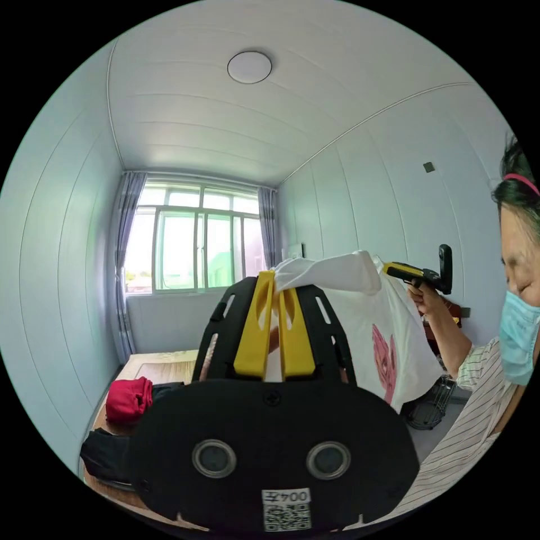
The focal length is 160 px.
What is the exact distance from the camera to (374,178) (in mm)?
1542

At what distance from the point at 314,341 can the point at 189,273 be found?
119.21 inches

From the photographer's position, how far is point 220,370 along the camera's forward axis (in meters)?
0.059

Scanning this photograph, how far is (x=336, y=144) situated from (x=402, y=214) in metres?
1.651

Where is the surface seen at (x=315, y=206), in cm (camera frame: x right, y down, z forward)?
(75.9, -118.7, 252.8)

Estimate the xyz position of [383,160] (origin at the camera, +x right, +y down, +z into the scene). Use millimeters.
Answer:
(1392, -1426, 1370)

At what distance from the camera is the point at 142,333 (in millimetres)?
2025

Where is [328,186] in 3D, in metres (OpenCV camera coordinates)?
(0.919, -1.428, 2.236)

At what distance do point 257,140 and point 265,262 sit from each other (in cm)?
235.6

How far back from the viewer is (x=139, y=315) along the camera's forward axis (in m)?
2.043

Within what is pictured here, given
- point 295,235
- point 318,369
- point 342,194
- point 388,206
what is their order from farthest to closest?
1. point 295,235
2. point 342,194
3. point 388,206
4. point 318,369

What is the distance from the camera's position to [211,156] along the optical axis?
232.0 centimetres

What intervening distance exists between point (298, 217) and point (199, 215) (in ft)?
6.460

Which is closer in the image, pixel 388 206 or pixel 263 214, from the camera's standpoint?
pixel 388 206

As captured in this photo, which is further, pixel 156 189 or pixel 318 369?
pixel 156 189

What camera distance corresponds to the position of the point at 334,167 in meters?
2.082

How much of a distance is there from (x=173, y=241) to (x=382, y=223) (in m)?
3.312

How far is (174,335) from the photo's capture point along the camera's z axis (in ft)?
7.529

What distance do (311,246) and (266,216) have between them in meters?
1.373

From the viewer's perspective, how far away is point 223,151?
2.249 metres

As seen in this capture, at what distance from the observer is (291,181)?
3.103m

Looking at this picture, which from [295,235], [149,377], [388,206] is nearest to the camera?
[149,377]
